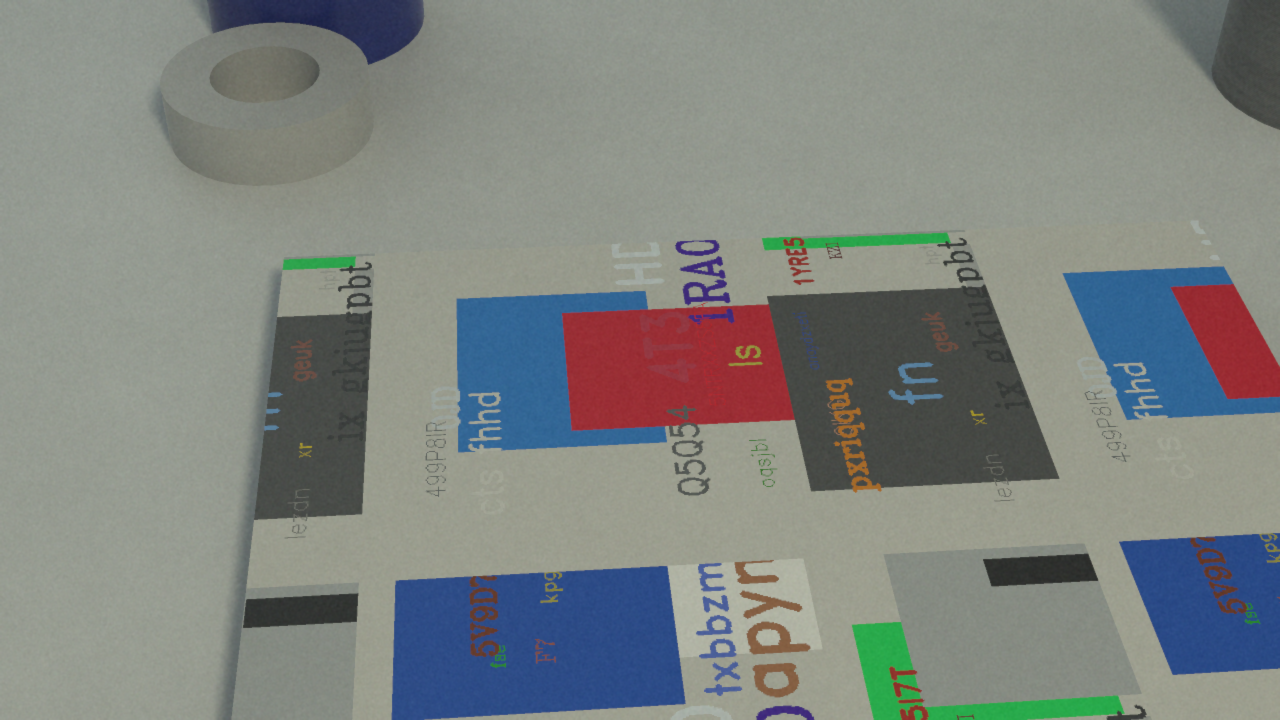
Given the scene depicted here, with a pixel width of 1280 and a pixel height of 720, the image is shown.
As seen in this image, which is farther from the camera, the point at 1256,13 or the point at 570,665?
the point at 1256,13

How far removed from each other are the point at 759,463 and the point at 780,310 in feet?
0.18

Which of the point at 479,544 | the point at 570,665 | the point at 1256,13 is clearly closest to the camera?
the point at 570,665

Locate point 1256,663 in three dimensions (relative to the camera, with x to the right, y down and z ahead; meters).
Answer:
(0.125, 0.061, 0.357)

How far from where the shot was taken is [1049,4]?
596 millimetres

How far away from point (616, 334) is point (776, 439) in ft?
0.17

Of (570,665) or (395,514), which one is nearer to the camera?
(570,665)

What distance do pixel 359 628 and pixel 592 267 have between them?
0.13 metres

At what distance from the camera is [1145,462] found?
402 millimetres

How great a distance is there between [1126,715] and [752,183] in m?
0.21

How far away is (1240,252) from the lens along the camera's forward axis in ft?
1.61

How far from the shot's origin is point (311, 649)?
35.6 cm

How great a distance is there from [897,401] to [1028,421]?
31mm

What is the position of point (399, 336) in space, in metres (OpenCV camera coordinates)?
(-0.059, -0.006, 0.433)

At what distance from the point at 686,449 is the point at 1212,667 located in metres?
0.12

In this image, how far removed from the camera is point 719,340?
1.421 feet

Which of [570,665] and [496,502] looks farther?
[496,502]

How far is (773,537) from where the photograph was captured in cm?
38.2

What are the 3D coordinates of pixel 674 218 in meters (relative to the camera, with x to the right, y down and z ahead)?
(0.010, -0.040, 0.499)

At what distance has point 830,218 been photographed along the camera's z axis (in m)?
0.50

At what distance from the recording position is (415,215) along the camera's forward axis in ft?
1.64

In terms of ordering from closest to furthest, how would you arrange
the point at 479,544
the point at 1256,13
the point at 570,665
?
the point at 570,665
the point at 479,544
the point at 1256,13

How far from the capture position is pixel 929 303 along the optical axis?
44.5 centimetres
